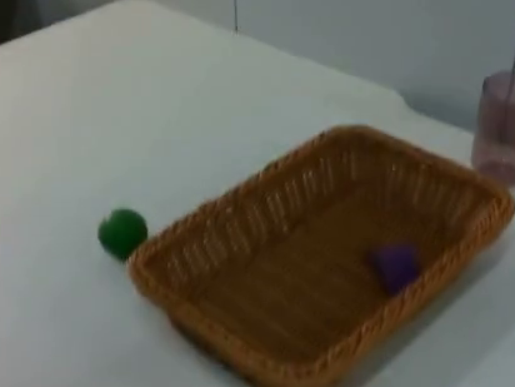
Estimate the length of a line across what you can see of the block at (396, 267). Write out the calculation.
Actual span ~ 3.3 cm
Endpoints: (377, 274), (417, 261)
Span in the image = sqrt((417 - 377)**2 + (274 - 261)**2) = 42 px
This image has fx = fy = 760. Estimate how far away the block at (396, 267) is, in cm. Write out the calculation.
Depth = focal length * actual span / span in the image = 760 * 3.3 / 42 = 59.7 cm
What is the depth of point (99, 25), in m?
1.08
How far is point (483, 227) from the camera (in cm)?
60.1
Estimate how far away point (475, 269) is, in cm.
65.7
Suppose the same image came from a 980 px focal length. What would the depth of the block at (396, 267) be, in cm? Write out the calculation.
Depth = focal length * actual span / span in the image = 980 * 3.3 / 42 = 77.0 cm
